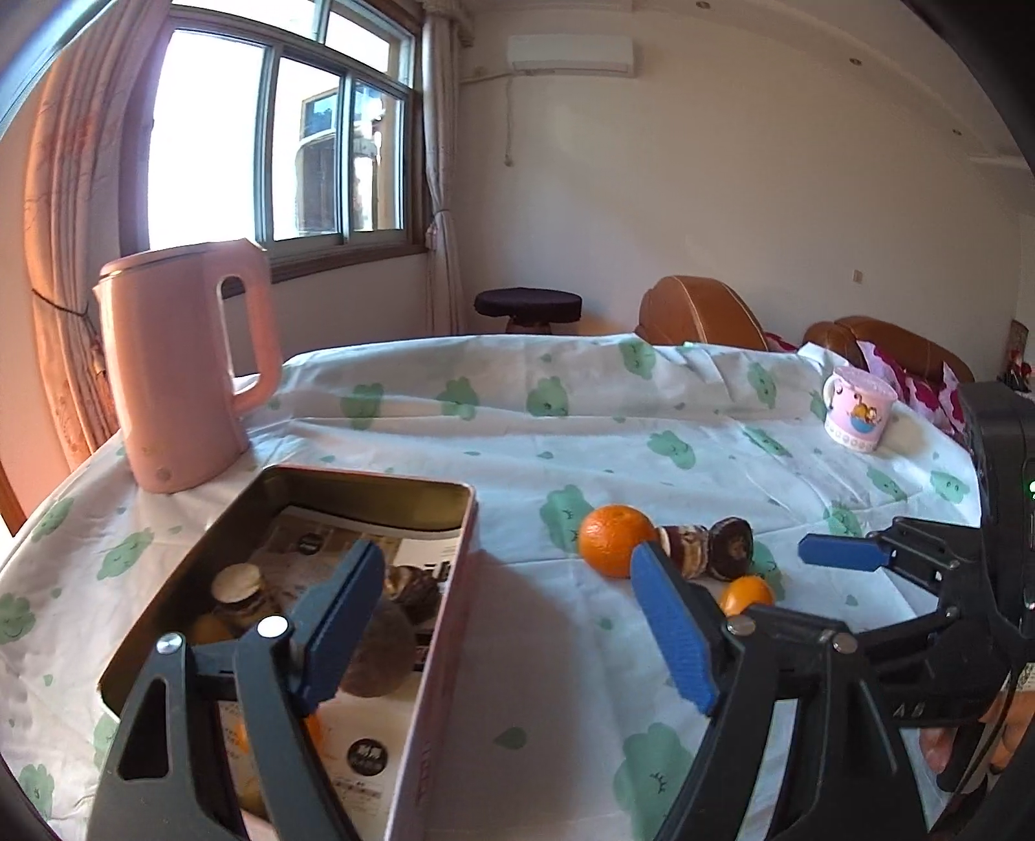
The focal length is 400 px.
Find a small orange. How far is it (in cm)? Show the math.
Position in the image: (612, 530)
Edges: (592, 566), (634, 508)
Size in the image = √((634 - 592)² + (566 - 508)²) = 72 px
True size ≈ 4.2 cm
Depth = focal length × true size / size in the image = 400 × 4.2 / 72 = 23.3 cm
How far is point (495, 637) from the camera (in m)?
0.186
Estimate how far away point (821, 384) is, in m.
0.441
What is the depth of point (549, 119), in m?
1.858
